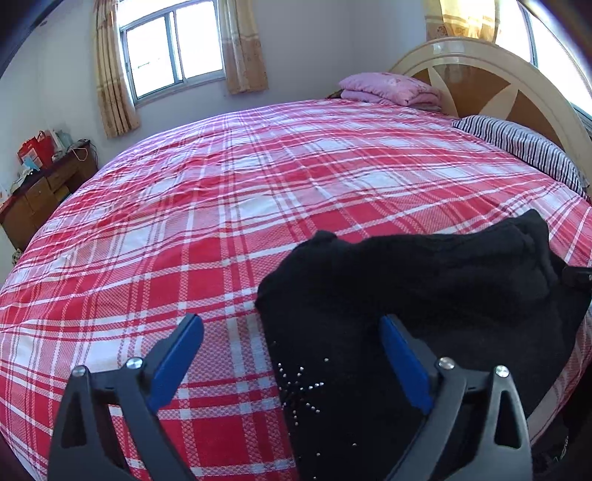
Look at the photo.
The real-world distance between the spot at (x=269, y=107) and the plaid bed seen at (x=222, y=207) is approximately 1107 millimeters.
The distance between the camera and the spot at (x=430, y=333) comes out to 100 millimeters.
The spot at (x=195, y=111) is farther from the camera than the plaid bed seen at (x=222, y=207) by 1460 millimeters.
